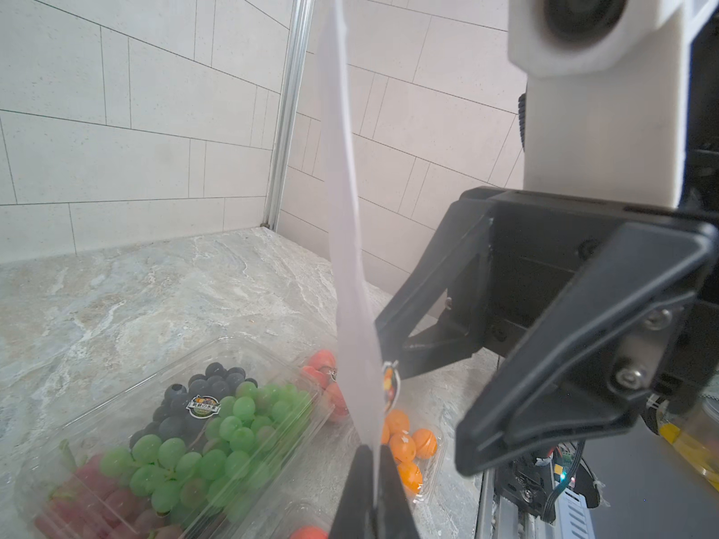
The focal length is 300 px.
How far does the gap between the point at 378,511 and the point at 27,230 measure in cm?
67.3

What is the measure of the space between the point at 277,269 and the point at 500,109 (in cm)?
55.2

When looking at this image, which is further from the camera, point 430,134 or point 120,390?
point 430,134

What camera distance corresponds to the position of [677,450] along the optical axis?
0.482 metres

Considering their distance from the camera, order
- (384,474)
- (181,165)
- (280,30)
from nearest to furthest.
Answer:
(384,474) < (181,165) < (280,30)

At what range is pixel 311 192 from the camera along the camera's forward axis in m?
0.838

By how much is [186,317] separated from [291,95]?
0.578m

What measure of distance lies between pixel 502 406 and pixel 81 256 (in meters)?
0.660

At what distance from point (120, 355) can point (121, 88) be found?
411 millimetres

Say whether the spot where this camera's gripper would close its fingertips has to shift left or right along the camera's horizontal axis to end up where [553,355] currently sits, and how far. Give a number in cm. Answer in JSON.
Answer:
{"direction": "right", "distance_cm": 4.7}

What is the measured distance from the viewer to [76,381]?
1.070ft

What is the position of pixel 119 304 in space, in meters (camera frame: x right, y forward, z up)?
(-0.338, 0.441, -0.047)

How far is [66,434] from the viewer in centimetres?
28.0

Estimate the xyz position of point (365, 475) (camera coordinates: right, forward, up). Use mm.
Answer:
(2, 76, -50)

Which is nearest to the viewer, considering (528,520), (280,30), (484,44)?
(528,520)

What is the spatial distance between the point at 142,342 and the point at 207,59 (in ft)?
1.681

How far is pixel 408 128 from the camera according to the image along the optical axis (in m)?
0.686

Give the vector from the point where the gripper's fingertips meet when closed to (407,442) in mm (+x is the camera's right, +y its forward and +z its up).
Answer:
(49, 231, -126)

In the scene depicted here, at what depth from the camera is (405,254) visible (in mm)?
757

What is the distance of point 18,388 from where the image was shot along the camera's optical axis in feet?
0.999

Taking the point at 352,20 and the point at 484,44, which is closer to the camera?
the point at 484,44

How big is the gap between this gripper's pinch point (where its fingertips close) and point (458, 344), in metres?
0.062

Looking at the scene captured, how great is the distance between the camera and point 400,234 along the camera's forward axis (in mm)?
751

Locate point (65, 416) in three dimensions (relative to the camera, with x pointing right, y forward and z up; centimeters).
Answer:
(-27.9, 29.3, -13.1)

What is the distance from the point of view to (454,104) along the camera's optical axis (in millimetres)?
632

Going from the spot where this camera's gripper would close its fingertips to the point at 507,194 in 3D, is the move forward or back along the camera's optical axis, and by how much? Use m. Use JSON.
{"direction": "forward", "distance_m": 0.033}

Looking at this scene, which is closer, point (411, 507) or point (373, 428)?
point (373, 428)
